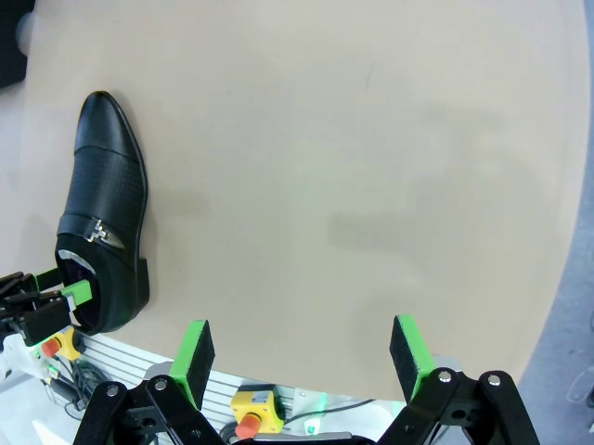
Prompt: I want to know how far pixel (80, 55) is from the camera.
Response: 12.9 in.

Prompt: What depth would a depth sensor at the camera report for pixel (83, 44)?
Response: 12.8 in.

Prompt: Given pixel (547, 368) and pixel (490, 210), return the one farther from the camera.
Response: Pixel (547, 368).

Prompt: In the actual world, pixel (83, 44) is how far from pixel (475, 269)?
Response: 20.9 in.

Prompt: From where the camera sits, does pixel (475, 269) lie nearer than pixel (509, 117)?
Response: Nope.

